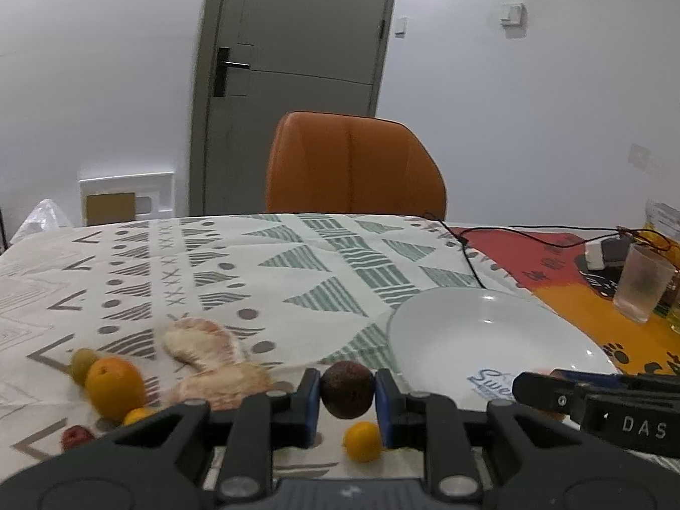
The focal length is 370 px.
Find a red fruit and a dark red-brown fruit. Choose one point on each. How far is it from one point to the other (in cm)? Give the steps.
Red fruit: at (76, 435), depth ~ 15.6 cm
Dark red-brown fruit: at (346, 385), depth ~ 13.9 cm
Offset in the image plane ~ 16.0 cm
Depth offset = 15.6 - 13.9 = 1.7 cm
Straight-line distance = sqrt(offset in the image plane**2 + depth offset**2) = sqrt(16.0**2 + 1.7**2) = 16.1 cm
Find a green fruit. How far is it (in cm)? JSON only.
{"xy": [84, 358], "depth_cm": 20.5}
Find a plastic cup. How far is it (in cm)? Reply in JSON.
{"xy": [647, 272], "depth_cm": 40.7}
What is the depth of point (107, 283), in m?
0.319
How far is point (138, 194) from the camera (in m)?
1.417
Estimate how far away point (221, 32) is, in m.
1.248
